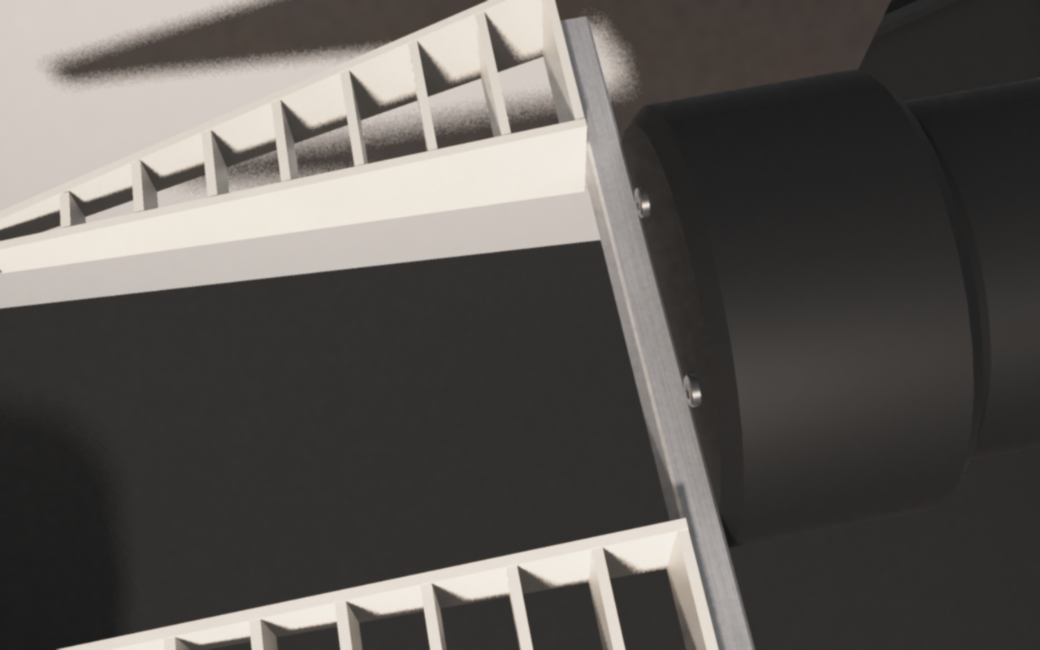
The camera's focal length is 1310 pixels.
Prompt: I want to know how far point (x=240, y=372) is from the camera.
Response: 42.6 cm

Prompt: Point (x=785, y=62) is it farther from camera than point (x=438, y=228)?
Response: no

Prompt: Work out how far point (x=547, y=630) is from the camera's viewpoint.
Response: 39.9 cm

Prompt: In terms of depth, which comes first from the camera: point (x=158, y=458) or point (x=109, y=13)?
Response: point (x=109, y=13)

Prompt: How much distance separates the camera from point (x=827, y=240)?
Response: 18.4 cm

